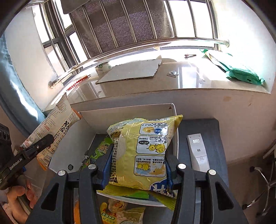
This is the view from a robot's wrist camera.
Question: Based on this photo, what's the distance between the windowsill at (x=172, y=79) and the yellow bag at (x=146, y=146)?
Answer: about 28.1 centimeters

Question: Based on this photo, what's the distance between the green packet at (x=101, y=148) and the remote at (x=198, y=151)?
Answer: about 28.4 centimeters

Question: Based on this photo, what's the distance between pixel (x=47, y=102) and pixel (x=64, y=44)?
Answer: about 56.4 centimeters

Question: Based on this photo, what's the distance between pixel (x=58, y=55) and pixel (x=118, y=111)?
Answer: about 79.9 centimeters

Question: Based on this photo, what's the distance between pixel (x=95, y=167) and pixel (x=88, y=103)?
Answer: about 33.2 centimeters

Question: Which is closer to where the photo was taken from, the windowsill at (x=172, y=79) or the yellow bag at (x=146, y=146)?
Answer: the yellow bag

Question: Give the depth of pixel (x=95, y=167) relative to the camera.
Answer: about 7.4 centimeters

